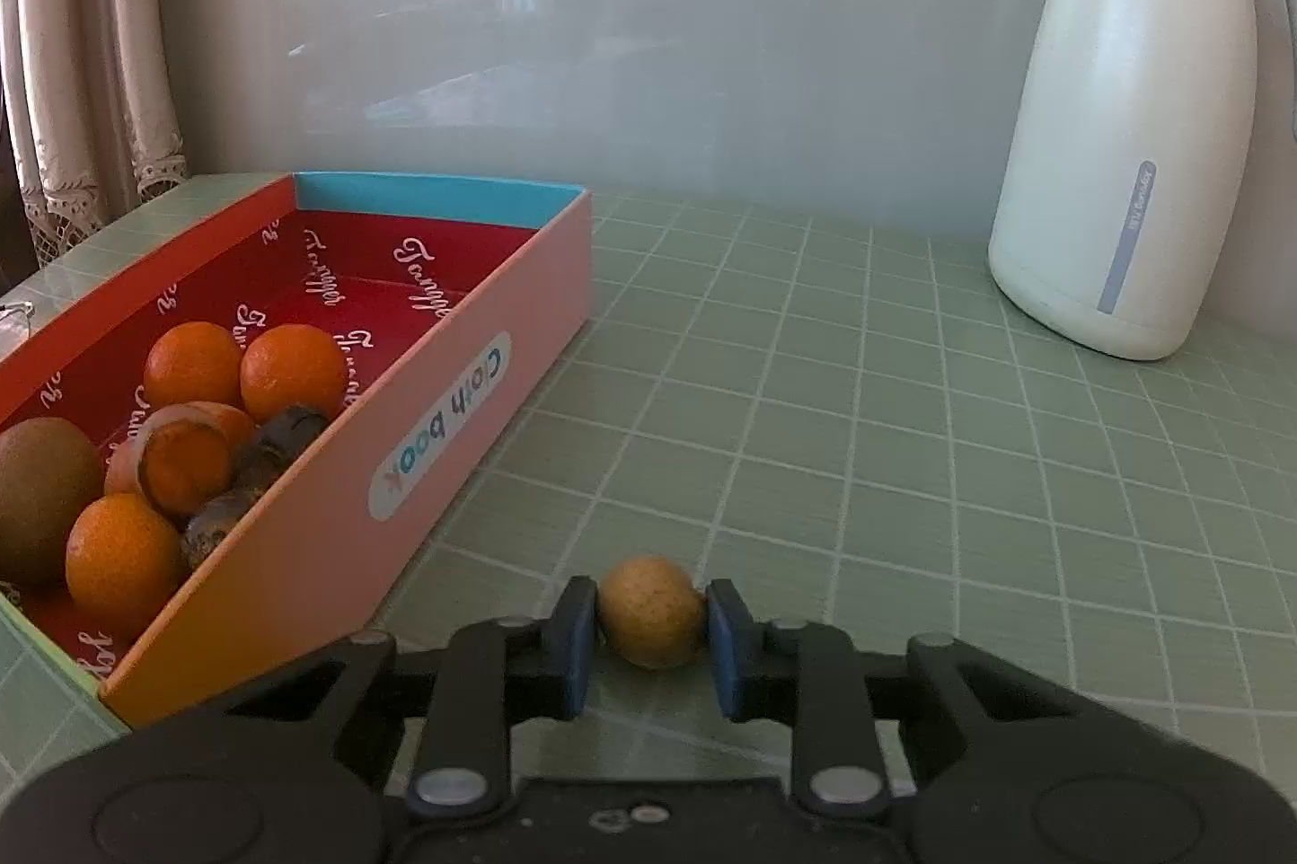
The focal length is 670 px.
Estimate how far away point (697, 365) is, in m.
0.27
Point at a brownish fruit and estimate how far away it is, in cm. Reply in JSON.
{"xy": [648, 603], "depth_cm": 13.1}
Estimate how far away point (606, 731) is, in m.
0.15
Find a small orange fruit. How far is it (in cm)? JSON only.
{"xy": [295, 364], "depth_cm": 19.8}
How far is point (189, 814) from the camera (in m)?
0.04
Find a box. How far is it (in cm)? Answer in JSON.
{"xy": [464, 343], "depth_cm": 18.4}
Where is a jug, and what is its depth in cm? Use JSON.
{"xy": [1138, 100], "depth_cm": 21.5}
